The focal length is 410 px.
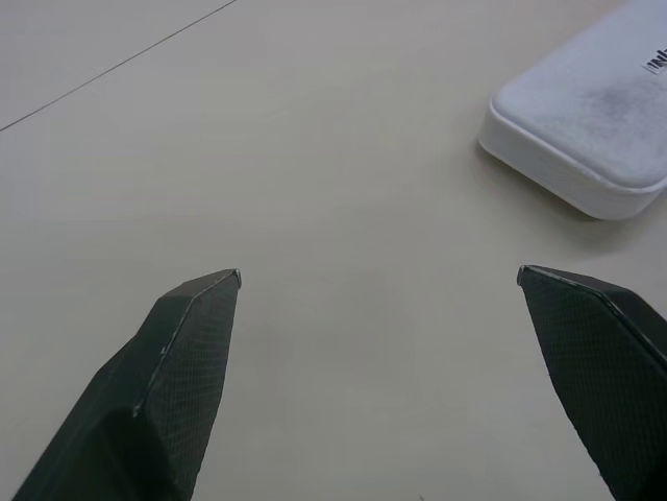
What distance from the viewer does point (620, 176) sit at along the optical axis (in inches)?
6.63

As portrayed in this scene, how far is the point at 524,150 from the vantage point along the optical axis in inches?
7.45

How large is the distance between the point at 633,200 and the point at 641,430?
5.68 inches

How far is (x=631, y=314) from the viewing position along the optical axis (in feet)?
0.219

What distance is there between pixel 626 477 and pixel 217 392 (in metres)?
0.073

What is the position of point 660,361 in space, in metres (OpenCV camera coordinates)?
(0.048, 0.016, 0.059)

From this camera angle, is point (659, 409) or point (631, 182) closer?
point (659, 409)

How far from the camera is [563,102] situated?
0.189 metres

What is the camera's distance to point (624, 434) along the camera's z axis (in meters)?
0.065

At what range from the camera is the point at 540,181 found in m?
0.192

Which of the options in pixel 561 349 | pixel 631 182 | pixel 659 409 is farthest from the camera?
pixel 631 182

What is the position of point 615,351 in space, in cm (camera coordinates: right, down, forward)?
(4.7, 1.6, 6.7)

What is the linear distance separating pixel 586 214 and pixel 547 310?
5.22 inches

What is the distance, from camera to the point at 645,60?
199mm

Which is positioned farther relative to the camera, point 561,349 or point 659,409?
point 561,349

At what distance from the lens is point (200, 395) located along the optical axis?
0.237ft

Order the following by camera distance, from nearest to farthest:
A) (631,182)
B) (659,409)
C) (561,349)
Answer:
(659,409)
(561,349)
(631,182)

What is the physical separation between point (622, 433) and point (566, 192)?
146 mm

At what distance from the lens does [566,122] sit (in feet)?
0.601

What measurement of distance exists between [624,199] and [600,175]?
0.048ft

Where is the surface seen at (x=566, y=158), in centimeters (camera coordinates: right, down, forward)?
(10.2, -4.1, 17.8)

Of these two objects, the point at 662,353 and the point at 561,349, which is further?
the point at 561,349
